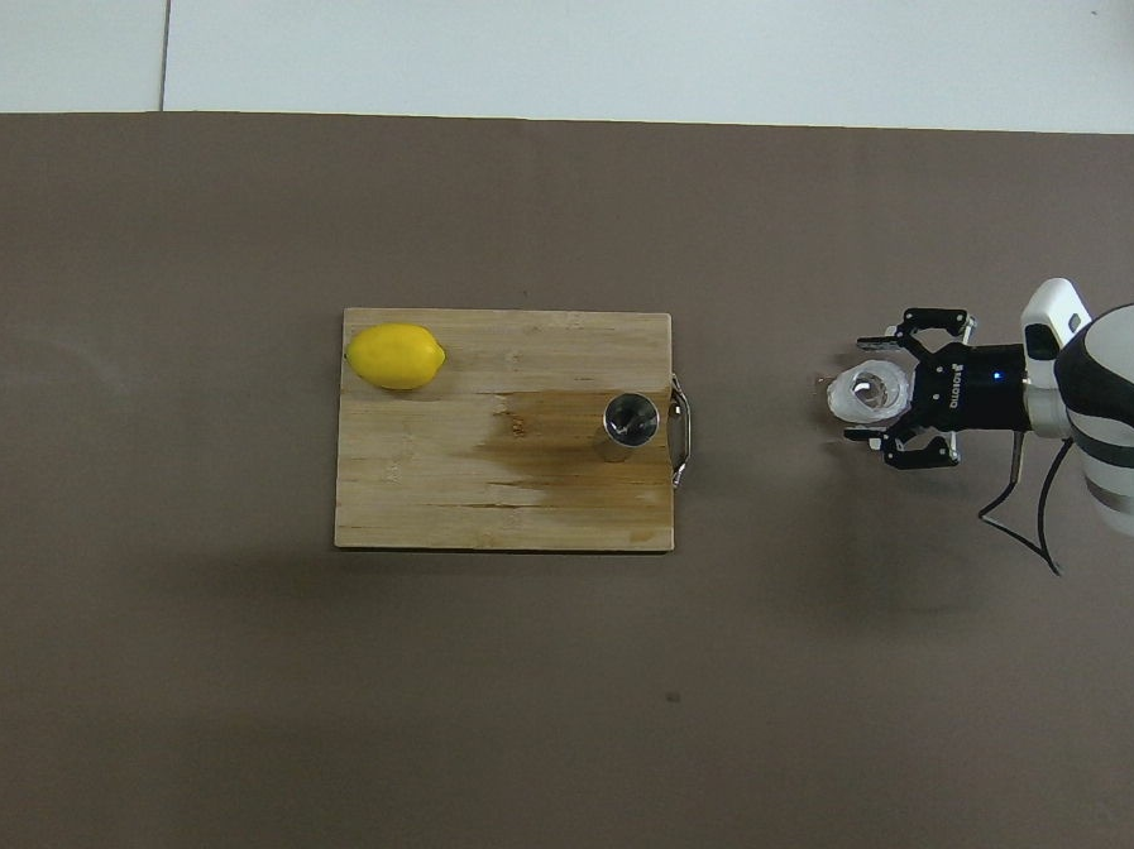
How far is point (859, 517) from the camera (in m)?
0.88
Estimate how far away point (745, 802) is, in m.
0.84
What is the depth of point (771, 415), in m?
0.89
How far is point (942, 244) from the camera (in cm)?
92.1
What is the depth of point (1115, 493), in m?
0.61
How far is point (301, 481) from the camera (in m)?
0.88
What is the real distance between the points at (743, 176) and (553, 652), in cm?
54.1
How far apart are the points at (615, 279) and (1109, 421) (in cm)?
47.5
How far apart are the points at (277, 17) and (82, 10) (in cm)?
21.3
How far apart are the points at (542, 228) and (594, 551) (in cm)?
34.6
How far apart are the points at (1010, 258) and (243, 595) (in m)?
0.87
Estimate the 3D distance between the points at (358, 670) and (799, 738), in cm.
43.8
